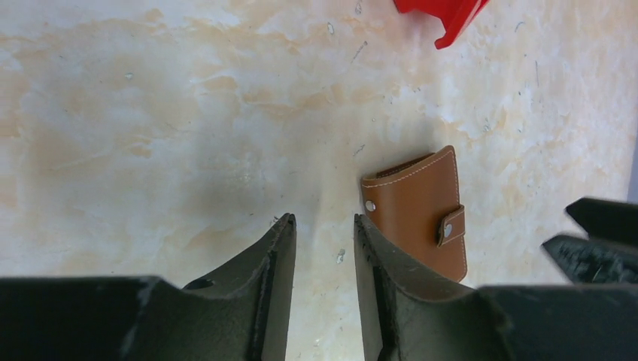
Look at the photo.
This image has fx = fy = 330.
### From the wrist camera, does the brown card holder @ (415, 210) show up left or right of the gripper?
right

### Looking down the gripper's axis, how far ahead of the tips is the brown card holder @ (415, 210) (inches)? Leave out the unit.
1.4

